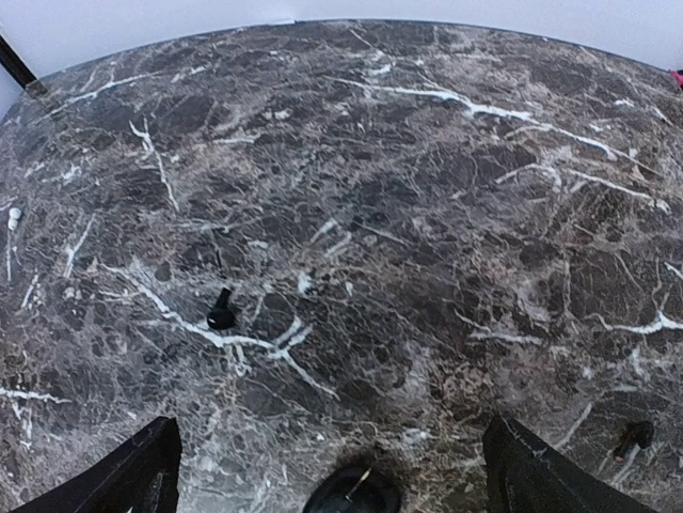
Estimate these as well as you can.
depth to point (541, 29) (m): 0.333
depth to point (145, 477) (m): 0.074
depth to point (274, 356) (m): 0.225
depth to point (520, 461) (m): 0.073
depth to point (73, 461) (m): 0.210
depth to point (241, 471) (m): 0.197
